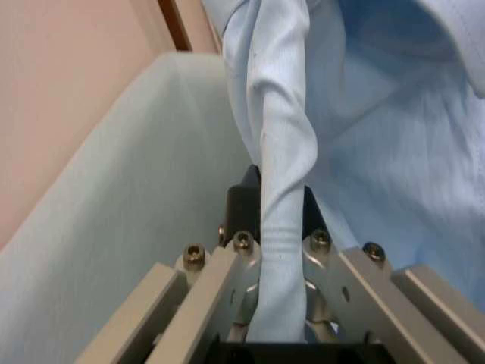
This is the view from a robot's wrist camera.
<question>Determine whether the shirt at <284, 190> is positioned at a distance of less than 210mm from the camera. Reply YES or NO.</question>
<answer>YES</answer>
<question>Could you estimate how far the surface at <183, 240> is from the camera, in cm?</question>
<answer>About 61.3cm</answer>
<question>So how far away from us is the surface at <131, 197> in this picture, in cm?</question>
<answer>About 49.8cm</answer>
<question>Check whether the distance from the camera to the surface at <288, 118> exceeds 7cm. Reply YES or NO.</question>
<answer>YES</answer>
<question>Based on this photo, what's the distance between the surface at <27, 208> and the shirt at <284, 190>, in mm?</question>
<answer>About 512mm</answer>
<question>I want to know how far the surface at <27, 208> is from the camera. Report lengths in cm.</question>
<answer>About 42.9cm</answer>
